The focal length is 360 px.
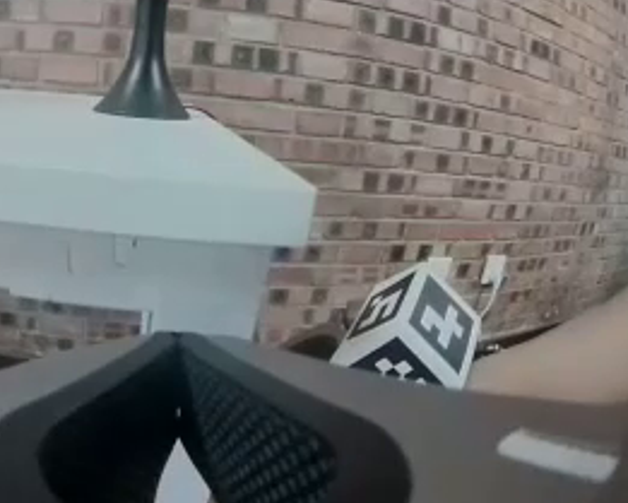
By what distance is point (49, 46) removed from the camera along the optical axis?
1.567 feet

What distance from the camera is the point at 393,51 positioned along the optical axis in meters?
0.788

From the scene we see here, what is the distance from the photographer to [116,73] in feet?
1.832

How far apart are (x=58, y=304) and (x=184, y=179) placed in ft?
2.676

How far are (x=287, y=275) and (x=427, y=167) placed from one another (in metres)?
0.443

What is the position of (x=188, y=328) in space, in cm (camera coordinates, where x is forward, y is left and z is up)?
(16.8, 5.6, -3.8)

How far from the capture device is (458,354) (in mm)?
246

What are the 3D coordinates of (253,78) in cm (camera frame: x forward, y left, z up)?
(67.9, 10.5, 34.7)

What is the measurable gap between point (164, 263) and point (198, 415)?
0.069 metres

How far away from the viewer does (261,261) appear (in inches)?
6.45

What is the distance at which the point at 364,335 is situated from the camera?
0.252 m

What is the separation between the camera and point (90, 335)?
0.777m

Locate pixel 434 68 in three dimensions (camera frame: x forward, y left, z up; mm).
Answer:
(852, -318, 421)

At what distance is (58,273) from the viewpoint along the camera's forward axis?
13.2cm

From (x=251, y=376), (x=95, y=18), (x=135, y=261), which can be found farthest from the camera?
(x=95, y=18)

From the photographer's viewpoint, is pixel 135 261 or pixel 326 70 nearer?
pixel 135 261

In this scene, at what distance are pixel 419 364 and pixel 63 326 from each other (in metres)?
0.826

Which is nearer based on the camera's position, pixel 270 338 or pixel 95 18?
pixel 95 18

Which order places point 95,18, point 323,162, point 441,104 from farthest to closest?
1. point 441,104
2. point 323,162
3. point 95,18

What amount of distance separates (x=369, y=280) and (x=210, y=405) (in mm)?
941

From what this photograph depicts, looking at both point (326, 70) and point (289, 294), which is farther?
point (289, 294)

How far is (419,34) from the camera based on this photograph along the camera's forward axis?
801mm

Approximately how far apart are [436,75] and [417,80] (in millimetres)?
62
